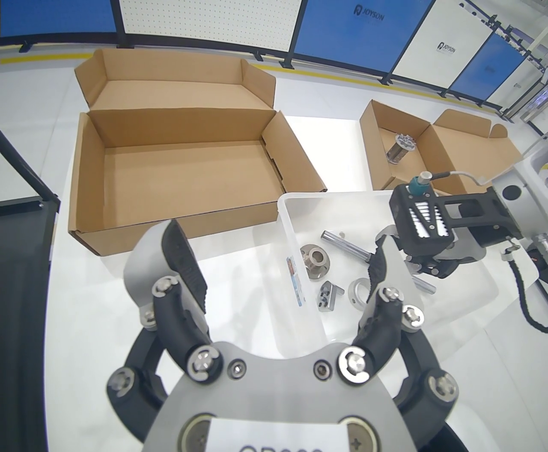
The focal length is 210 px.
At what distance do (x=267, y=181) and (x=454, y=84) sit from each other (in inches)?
145.16

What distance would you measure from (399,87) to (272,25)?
5.729 feet

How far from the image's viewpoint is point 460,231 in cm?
22.1

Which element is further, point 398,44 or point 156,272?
point 398,44

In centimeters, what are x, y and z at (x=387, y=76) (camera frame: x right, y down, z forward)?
(131.9, -169.4, 219.3)

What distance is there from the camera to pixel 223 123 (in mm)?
390

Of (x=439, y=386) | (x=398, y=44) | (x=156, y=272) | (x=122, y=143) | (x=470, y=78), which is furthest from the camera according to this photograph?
(x=470, y=78)

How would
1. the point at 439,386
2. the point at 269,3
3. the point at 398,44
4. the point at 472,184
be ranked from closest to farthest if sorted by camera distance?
1. the point at 439,386
2. the point at 472,184
3. the point at 269,3
4. the point at 398,44

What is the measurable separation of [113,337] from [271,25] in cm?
213.9

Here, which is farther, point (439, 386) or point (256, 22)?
point (256, 22)

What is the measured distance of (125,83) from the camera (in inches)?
15.73

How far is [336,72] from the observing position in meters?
2.06

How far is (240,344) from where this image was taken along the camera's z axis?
9.84 inches

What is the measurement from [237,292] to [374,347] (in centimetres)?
23.4

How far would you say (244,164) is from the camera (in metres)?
0.40

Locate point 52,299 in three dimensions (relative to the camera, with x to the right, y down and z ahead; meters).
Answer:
(-0.259, 0.086, 0.226)

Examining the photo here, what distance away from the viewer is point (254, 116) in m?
0.40

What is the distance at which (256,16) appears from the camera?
1.43m

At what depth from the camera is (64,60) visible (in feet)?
4.08

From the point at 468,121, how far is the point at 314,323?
2.534 ft

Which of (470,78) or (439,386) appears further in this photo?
(470,78)

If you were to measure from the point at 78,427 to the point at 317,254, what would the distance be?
33.9 centimetres

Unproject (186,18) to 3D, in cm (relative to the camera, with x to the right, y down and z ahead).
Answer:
(-58.3, -144.9, 131.6)
